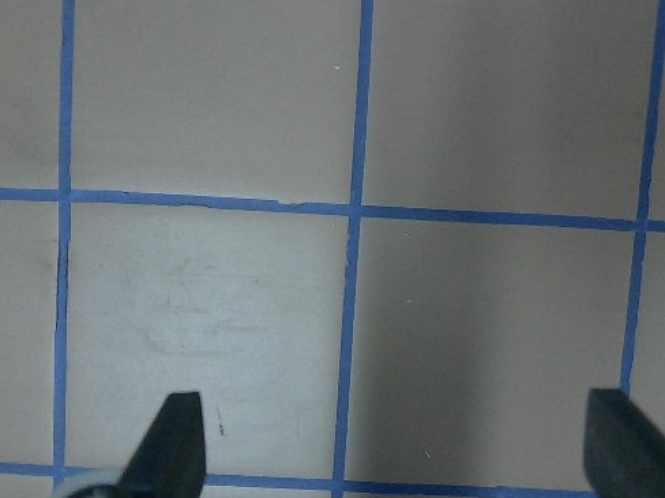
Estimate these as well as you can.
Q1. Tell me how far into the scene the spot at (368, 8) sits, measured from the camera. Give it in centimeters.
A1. 51.0

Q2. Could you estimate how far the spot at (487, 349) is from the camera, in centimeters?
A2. 53.4

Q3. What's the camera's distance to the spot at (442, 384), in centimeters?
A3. 53.7

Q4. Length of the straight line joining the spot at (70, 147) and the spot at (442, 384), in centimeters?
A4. 36.4

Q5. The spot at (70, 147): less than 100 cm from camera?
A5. yep

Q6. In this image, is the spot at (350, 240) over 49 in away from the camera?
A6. nope

